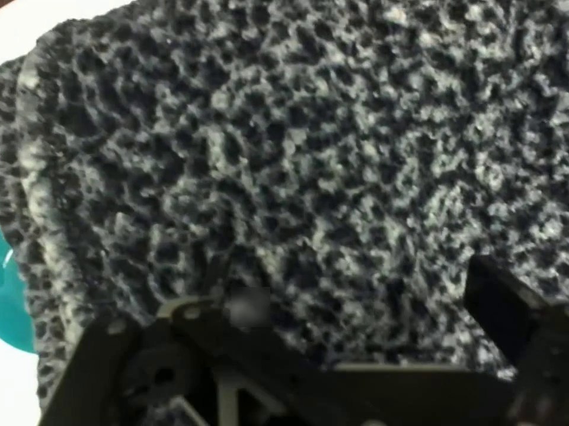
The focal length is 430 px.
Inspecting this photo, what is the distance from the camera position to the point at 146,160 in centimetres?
17.0

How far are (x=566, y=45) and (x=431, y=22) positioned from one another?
5.4 cm

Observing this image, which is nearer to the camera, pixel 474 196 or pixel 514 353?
pixel 514 353

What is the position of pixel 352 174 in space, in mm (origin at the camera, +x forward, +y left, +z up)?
(176, -27, 16)

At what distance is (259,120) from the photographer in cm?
17.3

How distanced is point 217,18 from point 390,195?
103 millimetres

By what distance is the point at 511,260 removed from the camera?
18.4 centimetres

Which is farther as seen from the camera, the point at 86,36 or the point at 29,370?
the point at 29,370

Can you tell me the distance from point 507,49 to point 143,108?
5.87 inches

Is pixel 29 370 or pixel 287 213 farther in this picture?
pixel 29 370

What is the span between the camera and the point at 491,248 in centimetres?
18.3

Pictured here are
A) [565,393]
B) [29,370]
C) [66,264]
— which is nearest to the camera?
[565,393]

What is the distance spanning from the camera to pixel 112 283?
0.549 ft

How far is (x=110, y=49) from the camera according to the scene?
175 mm

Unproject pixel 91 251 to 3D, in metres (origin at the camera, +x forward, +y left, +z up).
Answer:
(0.168, 0.076, -0.015)

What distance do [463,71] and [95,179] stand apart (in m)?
0.153

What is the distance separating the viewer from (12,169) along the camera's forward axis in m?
0.178

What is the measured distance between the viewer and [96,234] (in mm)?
169

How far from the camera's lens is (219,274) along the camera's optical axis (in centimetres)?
13.4

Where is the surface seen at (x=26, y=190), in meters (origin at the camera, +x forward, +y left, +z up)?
(0.172, 0.105, 0.009)

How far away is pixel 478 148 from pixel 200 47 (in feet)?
0.398

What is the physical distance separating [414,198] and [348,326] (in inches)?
2.28

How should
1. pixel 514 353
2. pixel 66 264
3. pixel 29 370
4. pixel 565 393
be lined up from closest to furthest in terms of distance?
pixel 565 393 < pixel 514 353 < pixel 66 264 < pixel 29 370
